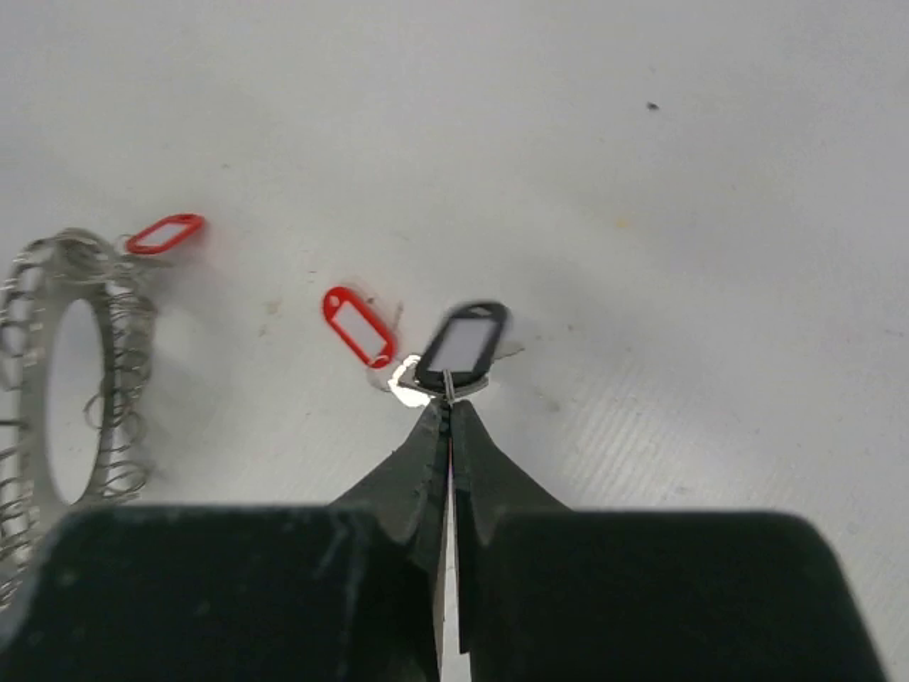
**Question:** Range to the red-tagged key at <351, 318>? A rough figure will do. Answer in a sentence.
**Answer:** The camera is separated from the red-tagged key at <351, 318> by 282 mm.

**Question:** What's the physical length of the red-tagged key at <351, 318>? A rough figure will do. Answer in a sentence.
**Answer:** In real life, the red-tagged key at <351, 318> is about 49 mm long.

